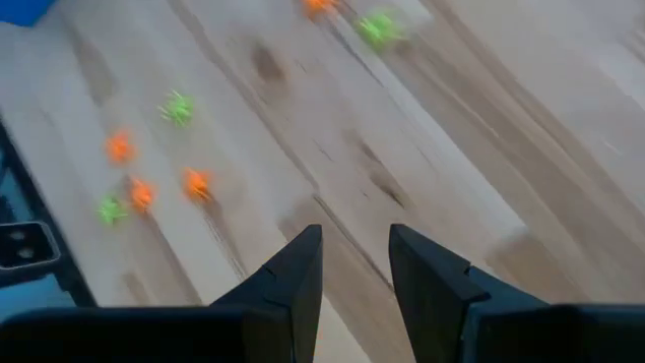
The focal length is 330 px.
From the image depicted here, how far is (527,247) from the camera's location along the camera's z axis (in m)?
0.194

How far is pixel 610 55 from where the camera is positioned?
18.6 cm

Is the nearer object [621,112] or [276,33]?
[621,112]

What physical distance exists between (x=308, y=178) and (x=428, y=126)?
0.090m

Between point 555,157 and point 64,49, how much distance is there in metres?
0.427

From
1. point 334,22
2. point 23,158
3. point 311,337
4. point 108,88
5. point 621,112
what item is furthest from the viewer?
point 23,158

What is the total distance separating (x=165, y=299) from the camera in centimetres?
27.3

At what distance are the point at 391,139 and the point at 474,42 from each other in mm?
82

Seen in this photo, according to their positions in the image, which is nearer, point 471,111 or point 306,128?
point 471,111

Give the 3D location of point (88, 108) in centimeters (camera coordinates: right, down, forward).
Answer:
(-21.8, -6.8, 30.9)

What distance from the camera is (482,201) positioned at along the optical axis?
0.203m

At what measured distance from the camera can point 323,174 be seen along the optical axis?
236mm

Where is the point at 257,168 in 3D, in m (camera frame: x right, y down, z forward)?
(-0.049, -0.010, 0.252)

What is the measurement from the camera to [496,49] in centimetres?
20.5

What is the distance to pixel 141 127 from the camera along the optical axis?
28.8cm

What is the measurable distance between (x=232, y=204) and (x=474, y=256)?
17.7 centimetres

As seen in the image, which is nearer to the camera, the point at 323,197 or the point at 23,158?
the point at 323,197

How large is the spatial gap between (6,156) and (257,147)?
0.281m

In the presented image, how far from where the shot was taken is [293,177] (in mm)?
243

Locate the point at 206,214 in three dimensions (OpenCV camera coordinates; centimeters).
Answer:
(-9.2, 2.6, 26.4)

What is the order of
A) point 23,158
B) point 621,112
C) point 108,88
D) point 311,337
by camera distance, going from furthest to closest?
1. point 23,158
2. point 108,88
3. point 621,112
4. point 311,337

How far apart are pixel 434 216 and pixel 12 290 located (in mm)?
343

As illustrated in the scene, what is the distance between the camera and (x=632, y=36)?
0.183 metres
